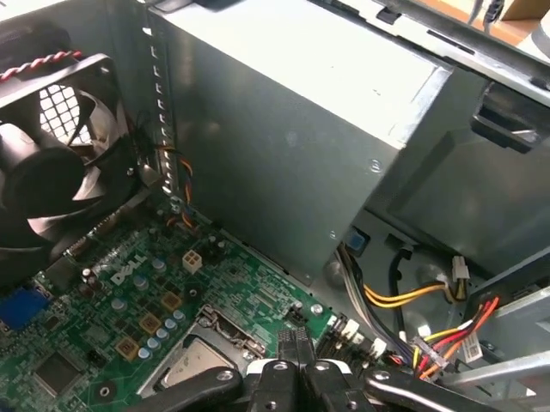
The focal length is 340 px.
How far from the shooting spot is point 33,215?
0.16 meters

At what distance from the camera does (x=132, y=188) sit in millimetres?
206

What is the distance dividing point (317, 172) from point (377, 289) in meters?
0.14

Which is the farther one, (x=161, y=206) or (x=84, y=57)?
(x=161, y=206)

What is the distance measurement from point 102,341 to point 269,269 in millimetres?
119

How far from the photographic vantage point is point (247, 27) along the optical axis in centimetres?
17.2

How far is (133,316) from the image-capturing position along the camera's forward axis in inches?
8.71

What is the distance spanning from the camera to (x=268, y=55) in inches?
6.35

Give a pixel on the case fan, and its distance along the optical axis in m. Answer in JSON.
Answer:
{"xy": [51, 164], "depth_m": 0.150}

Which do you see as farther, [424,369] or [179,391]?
[424,369]

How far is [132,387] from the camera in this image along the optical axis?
19.9 cm

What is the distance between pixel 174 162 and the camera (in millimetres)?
253

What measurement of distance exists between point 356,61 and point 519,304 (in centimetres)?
17.8

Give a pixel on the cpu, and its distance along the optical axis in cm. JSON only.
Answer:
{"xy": [193, 365], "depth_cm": 20.6}

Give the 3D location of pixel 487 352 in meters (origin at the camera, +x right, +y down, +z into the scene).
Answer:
(0.160, 0.104, 0.250)

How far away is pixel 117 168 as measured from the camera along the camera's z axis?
0.20 metres

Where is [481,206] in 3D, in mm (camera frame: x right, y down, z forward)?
(152, -4, 246)

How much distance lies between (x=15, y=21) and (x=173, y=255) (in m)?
0.16
